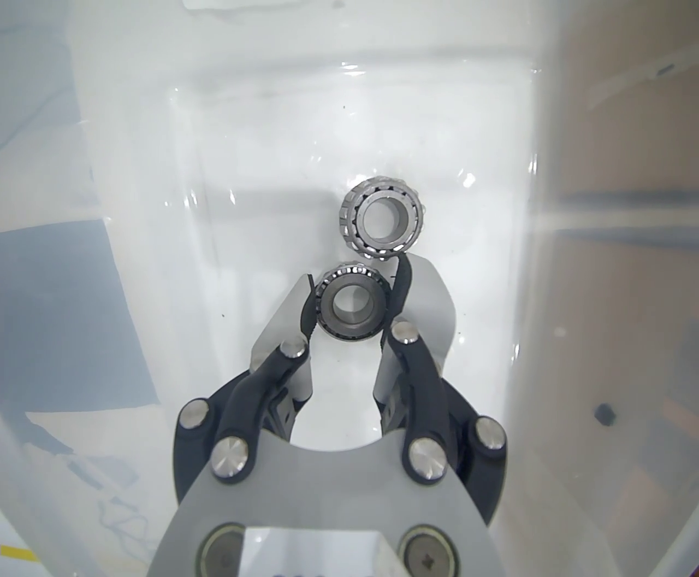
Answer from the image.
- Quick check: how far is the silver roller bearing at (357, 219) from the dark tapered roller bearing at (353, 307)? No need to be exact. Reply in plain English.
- I get 4cm.
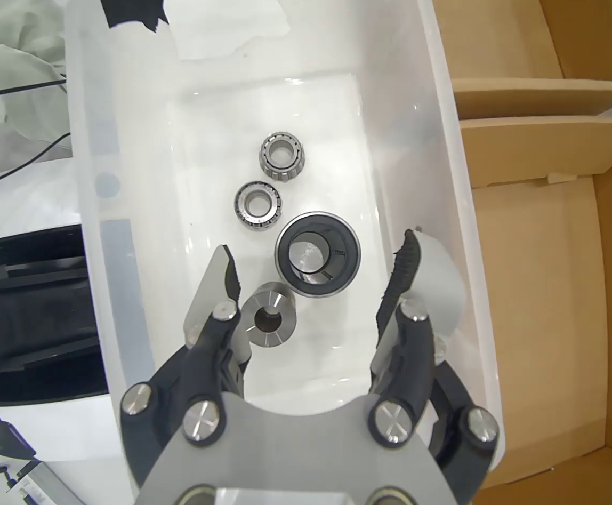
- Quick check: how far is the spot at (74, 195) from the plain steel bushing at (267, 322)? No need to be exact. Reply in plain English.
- I get 49cm.
